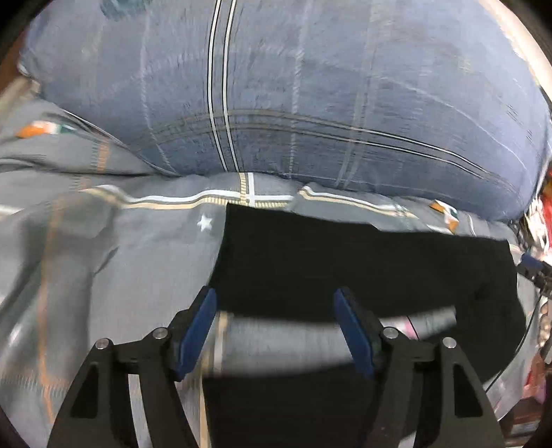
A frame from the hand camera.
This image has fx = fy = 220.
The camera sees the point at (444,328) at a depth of 16 cm.
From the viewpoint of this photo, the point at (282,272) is 18 cm away.
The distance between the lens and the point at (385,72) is 17 cm.
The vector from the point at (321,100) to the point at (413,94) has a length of 12 cm.
